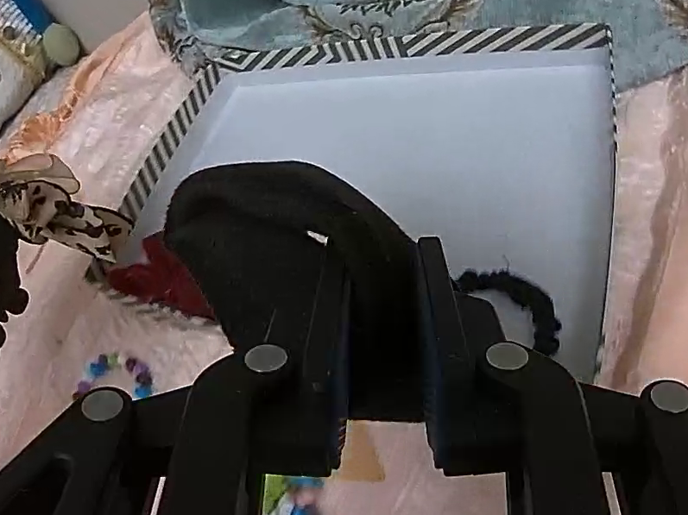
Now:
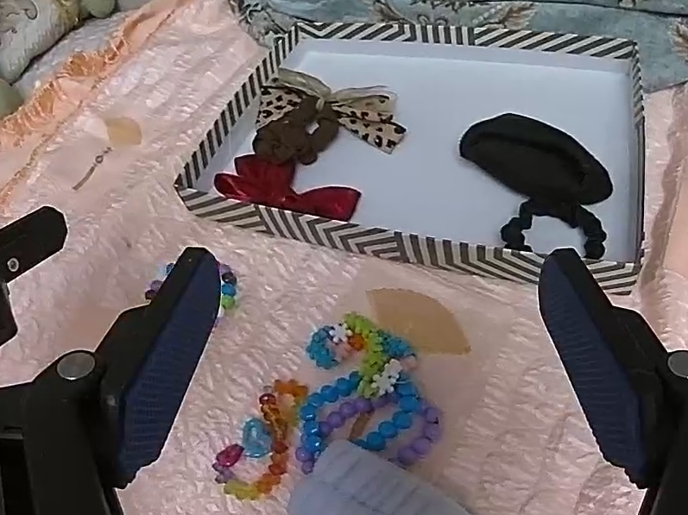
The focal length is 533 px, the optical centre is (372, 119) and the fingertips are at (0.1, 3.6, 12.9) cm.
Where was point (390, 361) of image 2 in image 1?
[283, 497]
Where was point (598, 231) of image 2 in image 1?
[550, 318]
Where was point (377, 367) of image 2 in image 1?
[273, 503]
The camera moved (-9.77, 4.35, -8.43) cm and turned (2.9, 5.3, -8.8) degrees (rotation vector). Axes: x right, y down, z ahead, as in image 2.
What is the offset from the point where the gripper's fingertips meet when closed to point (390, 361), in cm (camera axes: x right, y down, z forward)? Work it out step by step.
Match in image 1: (283, 497)
Lens distortion: too large to triangulate
Depth ≈ 27.3 cm
Right of the camera ≈ 1.0 cm
Down from the camera ≈ 13.4 cm
Offset = (right, down, depth) - fingertips = (1.0, 13.4, 27.3) - (0.1, 3.6, 12.9) = (0.9, 9.8, 14.4) cm
Between the fingers? no
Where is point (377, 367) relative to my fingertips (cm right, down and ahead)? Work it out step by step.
Match in image 1: (273, 503)
Lens distortion: too large to triangulate
Depth ≈ 27.4 cm
Right of the camera ≈ 0.3 cm
Down from the camera ≈ 13.8 cm
Offset = (right, down, depth) - fingertips = (0.3, 13.8, 27.4) - (0.1, 3.6, 12.9) = (0.2, 10.2, 14.5) cm
Between the fingers? no
